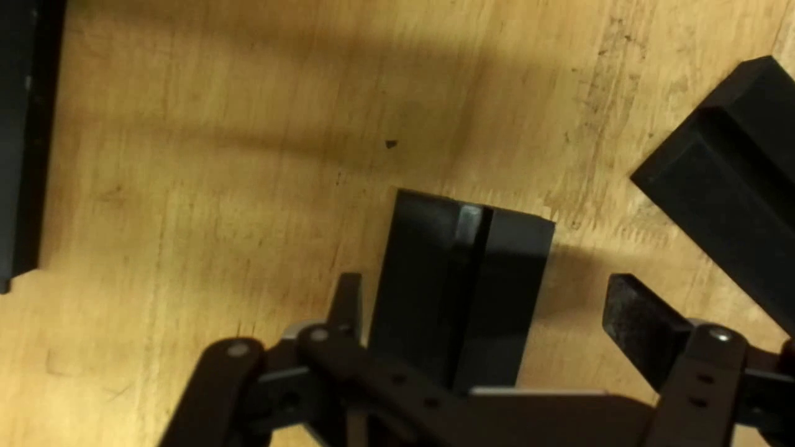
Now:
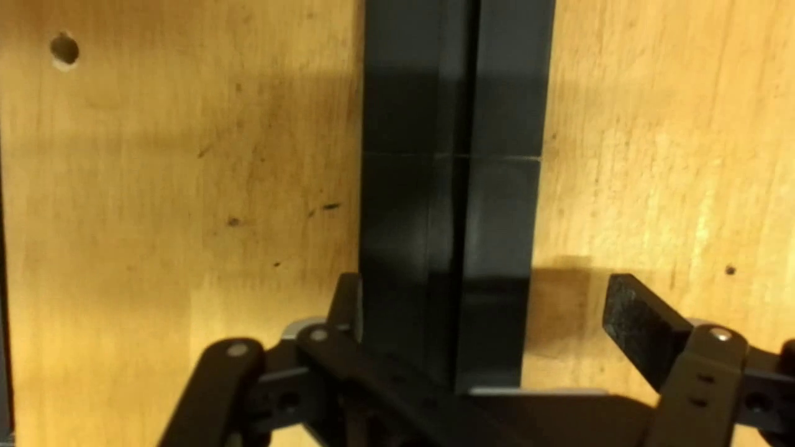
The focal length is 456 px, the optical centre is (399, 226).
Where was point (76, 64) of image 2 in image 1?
out of view
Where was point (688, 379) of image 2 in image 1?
on the gripper
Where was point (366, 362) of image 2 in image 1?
on the gripper
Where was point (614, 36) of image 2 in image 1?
[178, 104]
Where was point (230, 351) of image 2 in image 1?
on the gripper
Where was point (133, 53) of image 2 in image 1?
out of view
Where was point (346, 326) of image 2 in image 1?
on the gripper
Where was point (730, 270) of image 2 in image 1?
hidden
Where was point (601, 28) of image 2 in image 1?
[165, 94]
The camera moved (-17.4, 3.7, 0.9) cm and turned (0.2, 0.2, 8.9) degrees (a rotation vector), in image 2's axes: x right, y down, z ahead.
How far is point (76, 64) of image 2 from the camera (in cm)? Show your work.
Same point in image 1: out of view, so can't triangulate
Estimated depth ≈ 16.0 cm
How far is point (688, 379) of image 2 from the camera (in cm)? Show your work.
Same point in image 1: it moves with the camera, so can't triangulate
Estimated depth ≈ 9.0 cm
